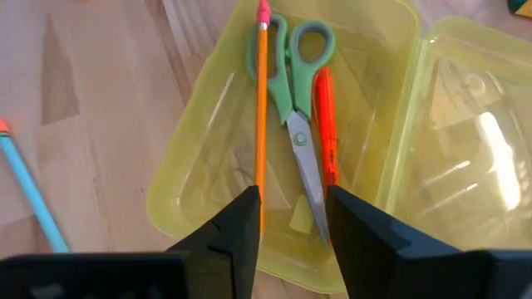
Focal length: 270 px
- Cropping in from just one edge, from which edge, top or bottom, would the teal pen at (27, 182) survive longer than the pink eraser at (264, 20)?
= top
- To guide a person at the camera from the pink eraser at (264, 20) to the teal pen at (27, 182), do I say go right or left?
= left
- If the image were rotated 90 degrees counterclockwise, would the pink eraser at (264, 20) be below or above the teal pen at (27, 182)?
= above
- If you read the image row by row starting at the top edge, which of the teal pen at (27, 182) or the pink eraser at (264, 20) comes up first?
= the pink eraser
